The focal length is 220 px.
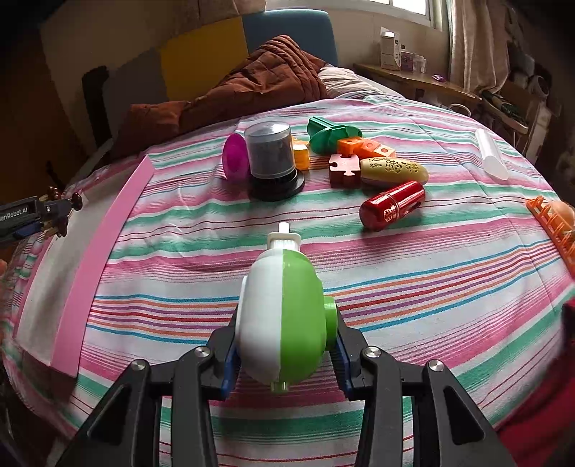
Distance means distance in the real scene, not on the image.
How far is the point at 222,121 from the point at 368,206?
0.363 m

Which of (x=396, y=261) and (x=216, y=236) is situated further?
(x=216, y=236)

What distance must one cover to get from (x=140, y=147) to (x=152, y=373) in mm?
485

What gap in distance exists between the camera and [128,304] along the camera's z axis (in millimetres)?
143

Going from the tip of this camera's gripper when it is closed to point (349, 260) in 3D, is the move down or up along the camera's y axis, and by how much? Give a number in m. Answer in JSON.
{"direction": "up", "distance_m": 0.030}

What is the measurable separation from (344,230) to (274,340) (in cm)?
12.0

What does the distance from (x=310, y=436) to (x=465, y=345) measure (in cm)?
11.0

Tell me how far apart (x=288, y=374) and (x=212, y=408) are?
0.064 meters

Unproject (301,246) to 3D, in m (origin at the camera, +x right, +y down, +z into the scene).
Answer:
(0.011, -0.004, 0.165)

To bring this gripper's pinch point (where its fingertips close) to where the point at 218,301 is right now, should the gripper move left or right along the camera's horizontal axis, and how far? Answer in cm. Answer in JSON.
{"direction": "left", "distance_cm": 4.7}

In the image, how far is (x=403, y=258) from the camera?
14.7cm

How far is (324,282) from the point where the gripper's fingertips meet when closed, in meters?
0.033

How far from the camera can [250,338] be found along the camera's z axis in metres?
0.076

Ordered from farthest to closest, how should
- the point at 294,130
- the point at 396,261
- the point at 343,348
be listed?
the point at 294,130
the point at 396,261
the point at 343,348

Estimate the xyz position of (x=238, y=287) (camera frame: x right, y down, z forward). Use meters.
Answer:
(-0.033, 0.025, 0.148)

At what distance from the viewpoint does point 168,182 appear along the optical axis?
0.256 meters

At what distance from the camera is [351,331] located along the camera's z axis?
0.091m

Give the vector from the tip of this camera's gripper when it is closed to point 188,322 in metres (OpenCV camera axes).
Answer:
(-0.066, 0.011, 0.004)

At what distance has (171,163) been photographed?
29.3cm

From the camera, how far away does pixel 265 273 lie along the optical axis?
91mm

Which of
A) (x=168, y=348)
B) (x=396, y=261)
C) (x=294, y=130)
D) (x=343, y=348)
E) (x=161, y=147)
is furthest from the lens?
(x=161, y=147)

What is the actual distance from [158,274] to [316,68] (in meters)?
0.686

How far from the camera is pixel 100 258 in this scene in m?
0.164

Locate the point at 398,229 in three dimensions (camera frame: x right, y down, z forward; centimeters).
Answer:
(9.2, -1.8, 16.5)

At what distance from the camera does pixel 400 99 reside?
1.253 ft

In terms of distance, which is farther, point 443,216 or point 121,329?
point 443,216

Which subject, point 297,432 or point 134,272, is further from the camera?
point 134,272
